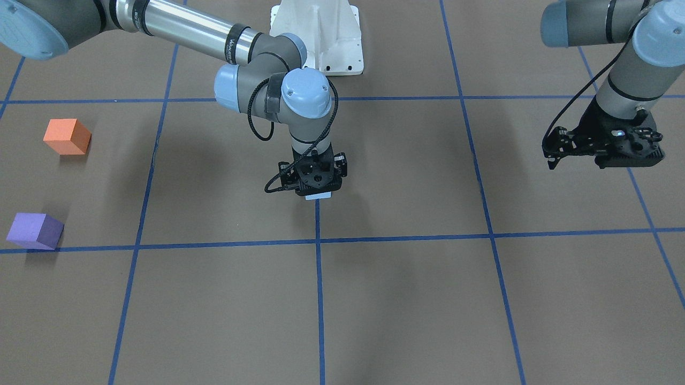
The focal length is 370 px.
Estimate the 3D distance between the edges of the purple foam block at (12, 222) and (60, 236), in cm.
8.3
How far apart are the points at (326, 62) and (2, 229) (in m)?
0.850
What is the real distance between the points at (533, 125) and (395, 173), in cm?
41.5
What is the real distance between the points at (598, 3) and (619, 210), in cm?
54.9
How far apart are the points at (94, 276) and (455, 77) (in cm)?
102.3
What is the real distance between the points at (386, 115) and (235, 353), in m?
0.672
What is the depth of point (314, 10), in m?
0.905
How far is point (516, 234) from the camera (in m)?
0.865
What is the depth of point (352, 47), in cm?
106.3
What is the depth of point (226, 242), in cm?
82.2
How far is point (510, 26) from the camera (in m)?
1.145
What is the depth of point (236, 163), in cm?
90.9
